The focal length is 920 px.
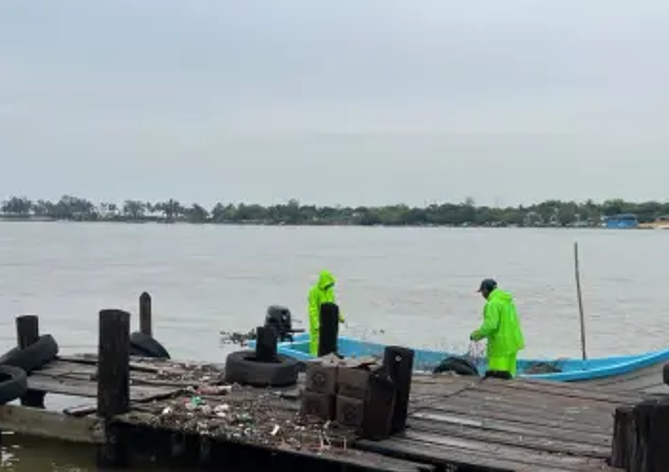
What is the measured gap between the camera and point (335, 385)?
935 centimetres

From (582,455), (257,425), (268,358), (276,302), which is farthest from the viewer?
(276,302)

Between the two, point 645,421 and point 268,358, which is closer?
point 645,421

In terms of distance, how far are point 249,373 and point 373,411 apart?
3.02 meters

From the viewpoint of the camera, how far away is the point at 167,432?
1079 centimetres

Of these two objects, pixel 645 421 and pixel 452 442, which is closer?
pixel 645 421

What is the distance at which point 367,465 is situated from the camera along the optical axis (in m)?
8.21

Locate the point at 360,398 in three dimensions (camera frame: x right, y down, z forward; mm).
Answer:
(255, 1611, 9028)

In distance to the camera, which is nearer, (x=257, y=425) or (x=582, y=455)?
(x=582, y=455)

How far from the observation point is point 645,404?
19.6 ft

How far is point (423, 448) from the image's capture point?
28.3 feet

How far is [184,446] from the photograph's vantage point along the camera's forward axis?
10.9 metres

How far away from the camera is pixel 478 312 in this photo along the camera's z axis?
3619 centimetres

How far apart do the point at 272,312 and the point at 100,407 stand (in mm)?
8721

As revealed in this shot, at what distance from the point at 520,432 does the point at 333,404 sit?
1.90 metres

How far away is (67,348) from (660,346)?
16.5 meters

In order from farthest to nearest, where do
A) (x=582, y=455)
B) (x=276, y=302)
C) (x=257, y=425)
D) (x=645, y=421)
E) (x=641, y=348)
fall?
(x=276, y=302) > (x=641, y=348) > (x=257, y=425) > (x=582, y=455) > (x=645, y=421)

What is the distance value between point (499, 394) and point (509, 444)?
2.41m

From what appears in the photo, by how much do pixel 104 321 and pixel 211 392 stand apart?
5.37ft

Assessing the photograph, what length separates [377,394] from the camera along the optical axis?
8.95 metres

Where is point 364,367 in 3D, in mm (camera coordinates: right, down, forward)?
(297, 1327, 9174)

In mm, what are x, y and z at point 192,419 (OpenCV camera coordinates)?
(-1534, 1979, 9798)

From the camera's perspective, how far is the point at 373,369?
29.6 feet
